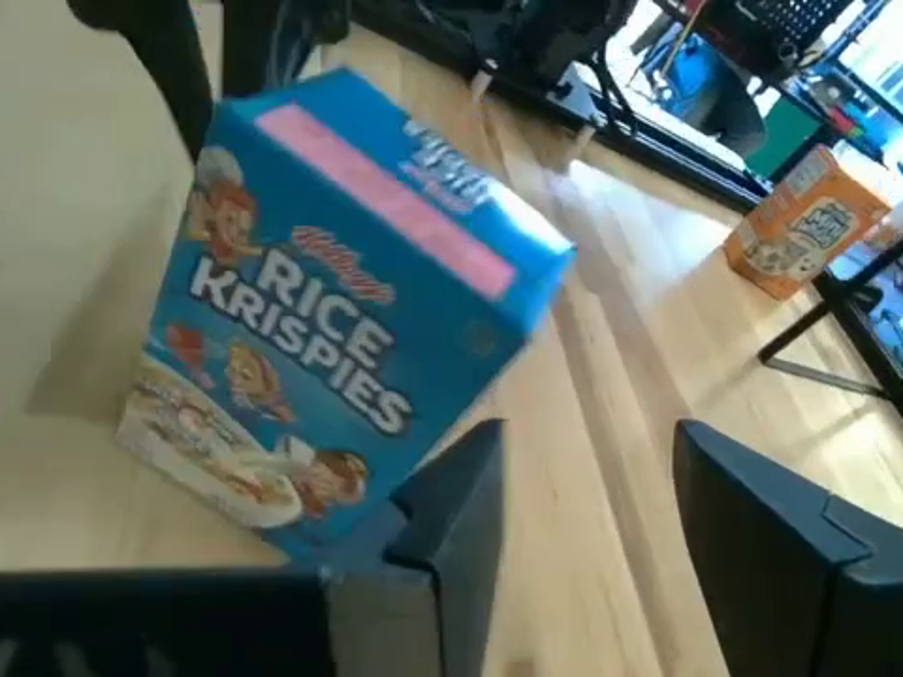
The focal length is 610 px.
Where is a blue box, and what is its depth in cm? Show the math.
Location: (367, 266)
Edges: (182, 217), (455, 418)
Apparent size = sqrt((455 - 182)^2 + (418 - 217)^2) = 339 px
Physical size ≈ 6.7 cm
Depth = focal length * physical size / apparent size = 610 * 6.7 / 339 = 12.1 cm
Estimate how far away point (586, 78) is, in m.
0.565
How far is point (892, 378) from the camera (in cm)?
57.8
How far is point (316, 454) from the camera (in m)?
0.146
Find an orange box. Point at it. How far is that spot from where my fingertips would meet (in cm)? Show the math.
Where the fingertips would meet: at (601, 443), depth ≈ 10.9 cm
Orange box: at (819, 213), depth ≈ 51.2 cm
Forward = object depth - fingertip depth = 51.2 - 10.9 = 40.3 cm
Right of the fingertips ≈ 22.4 cm
Down from the fingertips ≈ -12.6 cm
Distance = sqrt(forward^2 + right^2 + down^2) = sqrt(40.3^2 + 22.4^2 + (-12.6)^2) = 47.8 cm
